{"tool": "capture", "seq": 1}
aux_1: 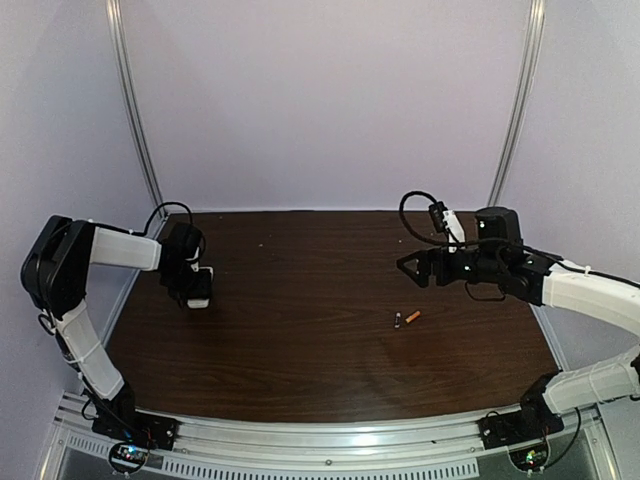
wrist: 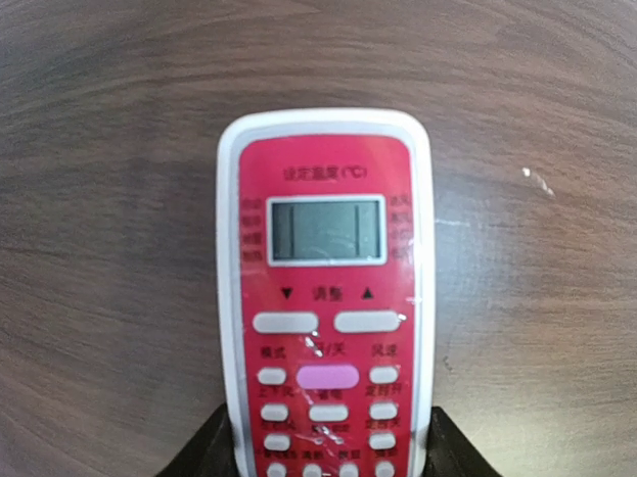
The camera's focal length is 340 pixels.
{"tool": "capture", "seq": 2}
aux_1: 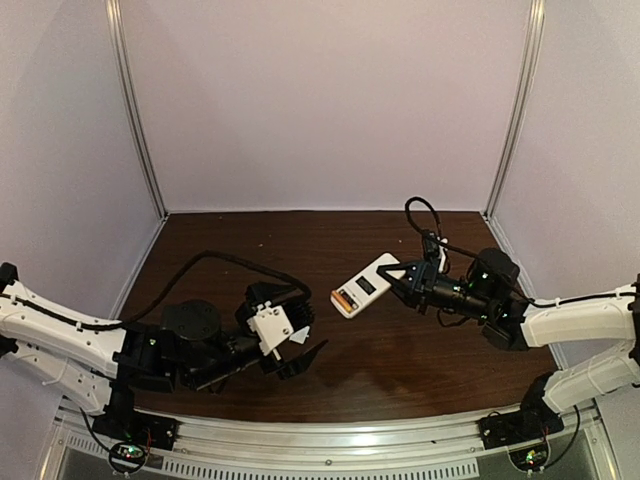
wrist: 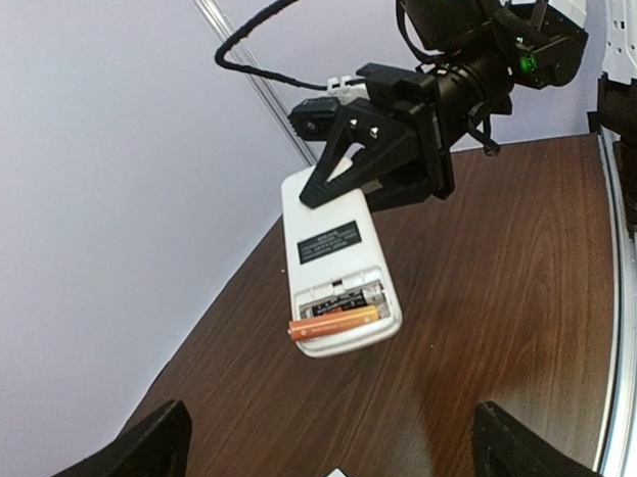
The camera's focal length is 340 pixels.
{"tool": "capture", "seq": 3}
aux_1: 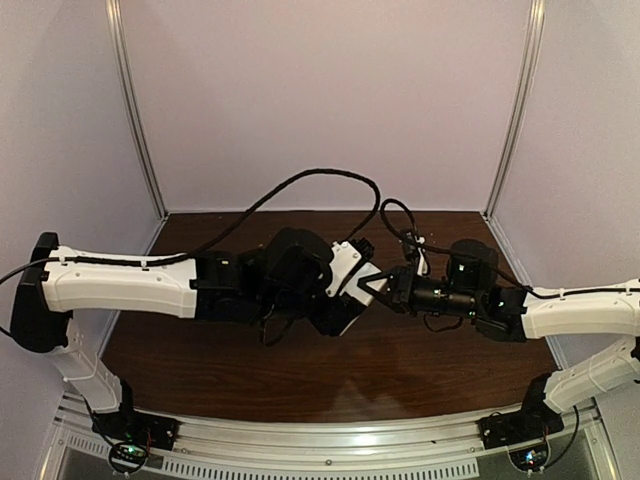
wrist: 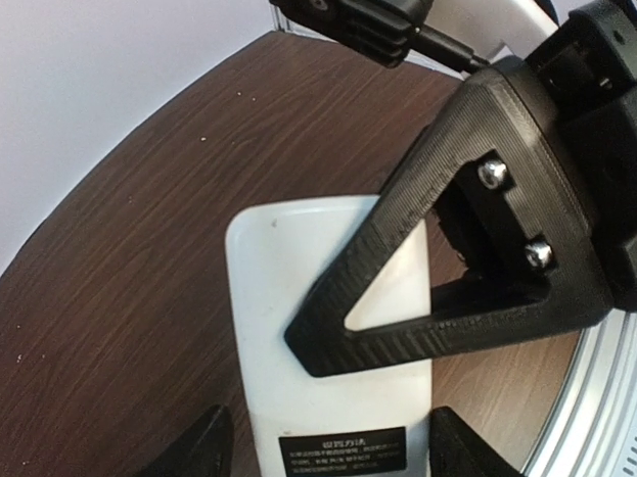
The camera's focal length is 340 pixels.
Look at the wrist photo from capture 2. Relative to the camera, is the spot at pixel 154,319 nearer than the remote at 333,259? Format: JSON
{"answer": false}

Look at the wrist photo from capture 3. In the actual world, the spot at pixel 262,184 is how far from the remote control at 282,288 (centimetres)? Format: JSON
{"answer_cm": 34.3}

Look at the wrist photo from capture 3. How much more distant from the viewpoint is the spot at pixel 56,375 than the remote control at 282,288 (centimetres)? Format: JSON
{"answer_cm": 22.4}

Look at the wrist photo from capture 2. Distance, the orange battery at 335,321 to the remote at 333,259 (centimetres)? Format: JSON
{"answer_cm": 3.6}

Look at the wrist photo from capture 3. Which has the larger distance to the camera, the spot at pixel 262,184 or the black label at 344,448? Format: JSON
{"answer": "spot at pixel 262,184"}

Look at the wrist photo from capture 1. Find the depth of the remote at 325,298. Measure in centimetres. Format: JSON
{"answer_cm": 7.3}

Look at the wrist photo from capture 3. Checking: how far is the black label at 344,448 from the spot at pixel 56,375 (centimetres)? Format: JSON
{"answer_cm": 40.6}

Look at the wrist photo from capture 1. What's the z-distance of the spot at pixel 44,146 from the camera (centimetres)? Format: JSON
{"answer_cm": 10.2}

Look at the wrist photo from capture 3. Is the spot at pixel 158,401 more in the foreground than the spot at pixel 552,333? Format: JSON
{"answer": false}

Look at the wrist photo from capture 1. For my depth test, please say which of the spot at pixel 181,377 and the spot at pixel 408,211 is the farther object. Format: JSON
{"answer": "spot at pixel 181,377"}

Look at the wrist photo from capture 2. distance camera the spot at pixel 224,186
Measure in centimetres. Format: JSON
{"answer_cm": 77.5}

